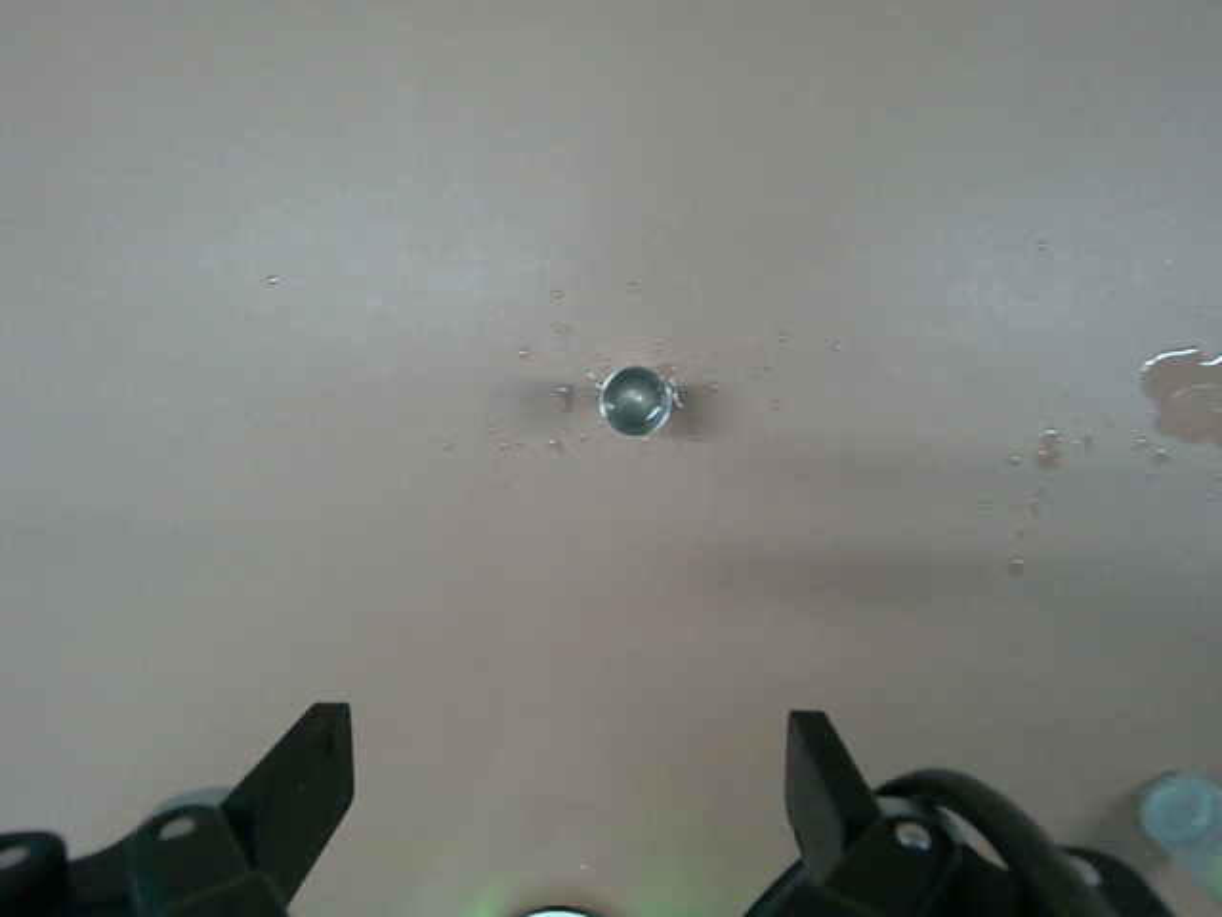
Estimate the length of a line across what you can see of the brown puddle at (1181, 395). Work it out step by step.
Physical span ≈ 7.5 cm
Edges: (1181, 350), (1181, 440)
Apparent span = 440 - 350 = 90 px
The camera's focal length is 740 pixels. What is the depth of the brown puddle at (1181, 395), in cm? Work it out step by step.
Distance from the camera = focal length · physical span / apparent span = 740 · 7.5 / 90 = 61.7 cm
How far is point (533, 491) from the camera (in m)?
0.64
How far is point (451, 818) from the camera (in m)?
0.69
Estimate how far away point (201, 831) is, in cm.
11.1
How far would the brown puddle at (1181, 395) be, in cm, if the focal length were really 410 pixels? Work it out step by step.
Distance from the camera = focal length · physical span / apparent span = 410 · 7.5 / 90 = 34.2 cm
